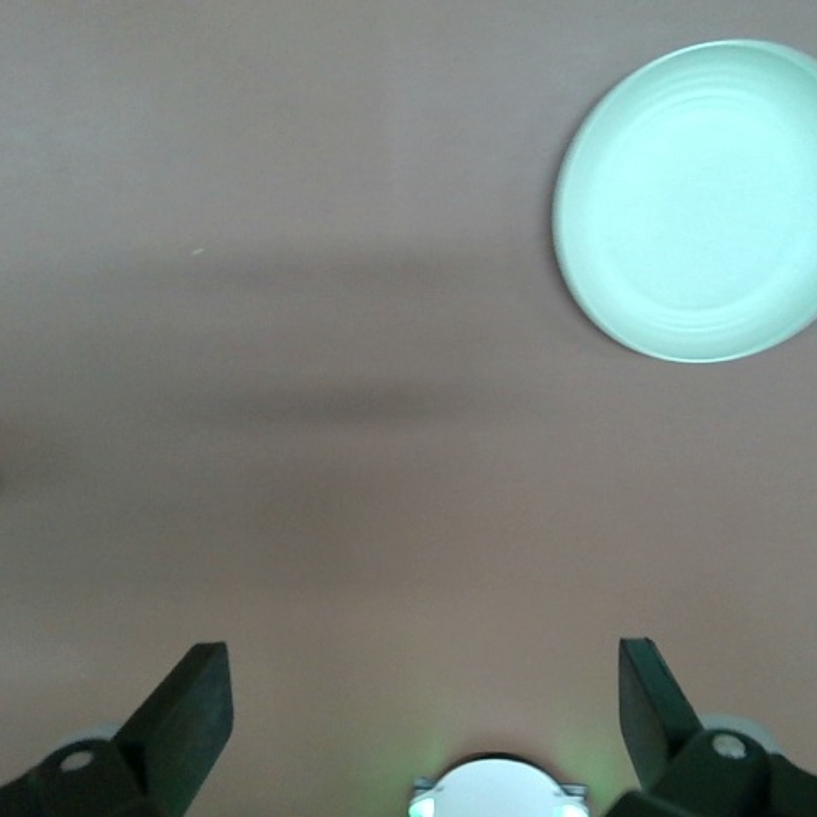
In this wrist-cam shot, is the green plate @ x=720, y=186 on the left or the right side of the fingers? Right
Teleop check — nudging the hand 49 cm forward, would it still be short of the green plate? (Y/N) N
